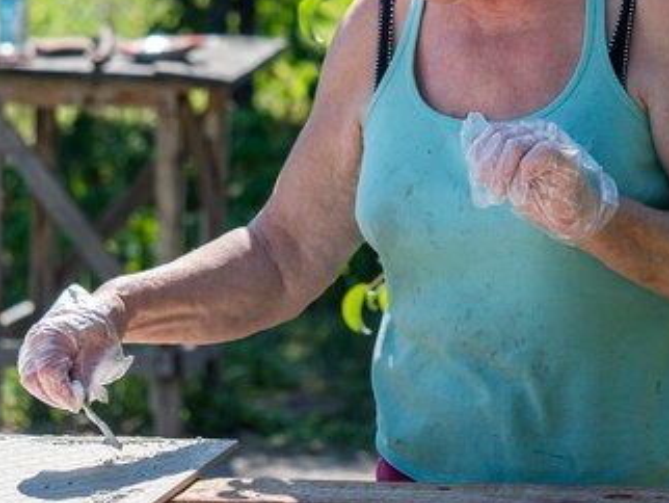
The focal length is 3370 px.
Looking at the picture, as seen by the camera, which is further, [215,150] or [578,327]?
[215,150]

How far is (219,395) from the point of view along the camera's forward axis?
9343mm

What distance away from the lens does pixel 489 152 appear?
11.5 ft

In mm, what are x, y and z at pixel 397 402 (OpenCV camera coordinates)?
(74, 177, 3973)

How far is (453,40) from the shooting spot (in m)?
3.89

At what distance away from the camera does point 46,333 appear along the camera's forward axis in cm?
388

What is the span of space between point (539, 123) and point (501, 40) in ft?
0.98

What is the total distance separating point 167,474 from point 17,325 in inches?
206

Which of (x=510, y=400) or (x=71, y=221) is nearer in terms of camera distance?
(x=510, y=400)

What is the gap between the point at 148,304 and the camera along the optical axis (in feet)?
13.3

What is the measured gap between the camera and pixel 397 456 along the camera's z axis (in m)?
3.97

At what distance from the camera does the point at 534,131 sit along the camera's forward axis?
11.5ft

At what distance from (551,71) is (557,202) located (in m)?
0.35

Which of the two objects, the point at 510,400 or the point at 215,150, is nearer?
the point at 510,400

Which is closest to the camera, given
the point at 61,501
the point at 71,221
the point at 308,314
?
the point at 61,501

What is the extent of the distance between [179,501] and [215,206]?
5.49 m

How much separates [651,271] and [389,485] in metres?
0.41

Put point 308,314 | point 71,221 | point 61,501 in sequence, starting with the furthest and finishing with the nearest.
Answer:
1. point 308,314
2. point 71,221
3. point 61,501

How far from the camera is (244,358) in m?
9.88

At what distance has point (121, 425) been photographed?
8843 millimetres

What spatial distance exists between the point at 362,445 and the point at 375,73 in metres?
4.81

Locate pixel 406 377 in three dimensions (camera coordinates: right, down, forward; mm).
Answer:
(84, 147, 3948)

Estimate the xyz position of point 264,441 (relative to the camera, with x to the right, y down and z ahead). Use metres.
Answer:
(-0.18, 0.50, 8.85)
